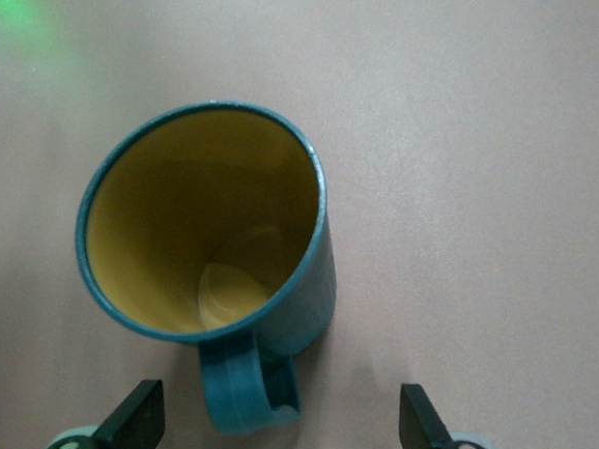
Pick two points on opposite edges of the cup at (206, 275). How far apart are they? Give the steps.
True size ≈ 10.7 cm
Endpoints: (189, 106), (222, 431)
Apparent size = √((222 − 189)² + (431 − 106)²) = 327 px
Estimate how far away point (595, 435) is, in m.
0.17
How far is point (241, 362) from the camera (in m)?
0.12
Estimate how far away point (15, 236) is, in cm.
24.8
